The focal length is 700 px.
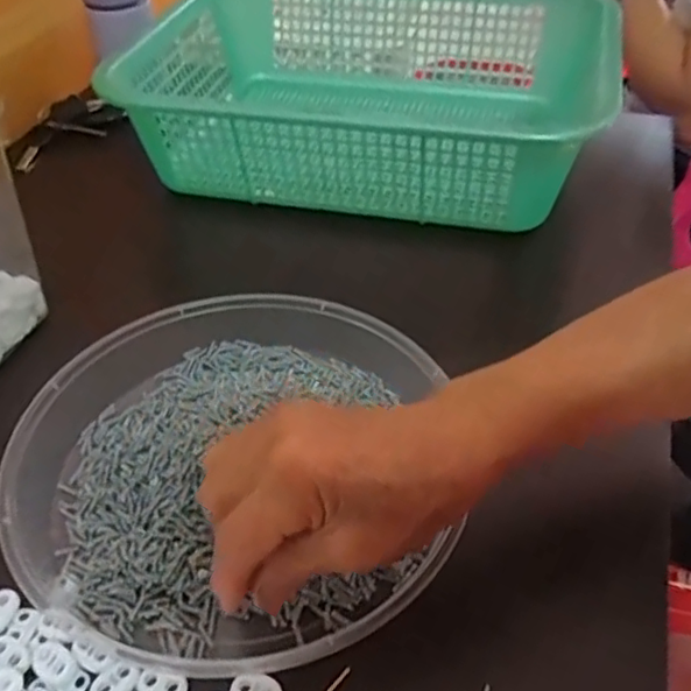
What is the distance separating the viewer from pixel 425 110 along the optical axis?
2.346 ft

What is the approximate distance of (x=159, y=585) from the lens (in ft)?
1.076

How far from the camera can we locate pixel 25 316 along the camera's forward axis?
463mm

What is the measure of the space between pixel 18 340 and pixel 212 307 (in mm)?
136

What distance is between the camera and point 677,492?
664 millimetres

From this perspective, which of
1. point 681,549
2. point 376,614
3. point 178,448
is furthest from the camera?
point 681,549

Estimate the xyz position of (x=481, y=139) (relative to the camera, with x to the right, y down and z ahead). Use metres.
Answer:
(0.088, -0.134, 0.462)

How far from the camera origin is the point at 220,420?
36.0 centimetres

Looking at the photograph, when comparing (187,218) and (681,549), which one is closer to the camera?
(187,218)

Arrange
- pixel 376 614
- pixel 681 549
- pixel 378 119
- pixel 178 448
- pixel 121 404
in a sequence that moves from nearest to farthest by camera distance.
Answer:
pixel 376 614, pixel 178 448, pixel 121 404, pixel 378 119, pixel 681 549

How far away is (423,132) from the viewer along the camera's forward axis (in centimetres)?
47.1

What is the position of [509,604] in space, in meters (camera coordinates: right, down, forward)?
(0.095, 0.150, 0.397)

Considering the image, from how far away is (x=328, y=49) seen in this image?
2.339 ft

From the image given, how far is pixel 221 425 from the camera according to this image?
0.357m

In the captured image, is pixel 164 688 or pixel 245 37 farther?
pixel 245 37

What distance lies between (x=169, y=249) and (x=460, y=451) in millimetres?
397

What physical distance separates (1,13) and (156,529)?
629 millimetres

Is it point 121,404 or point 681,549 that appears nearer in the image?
point 121,404

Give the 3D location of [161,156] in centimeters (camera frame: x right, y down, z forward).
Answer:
(-14.9, -15.2, 56.8)

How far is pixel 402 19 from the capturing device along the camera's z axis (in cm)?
69.8

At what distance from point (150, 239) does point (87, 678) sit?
378mm

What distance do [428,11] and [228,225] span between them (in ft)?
0.986

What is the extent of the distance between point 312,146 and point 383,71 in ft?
0.874
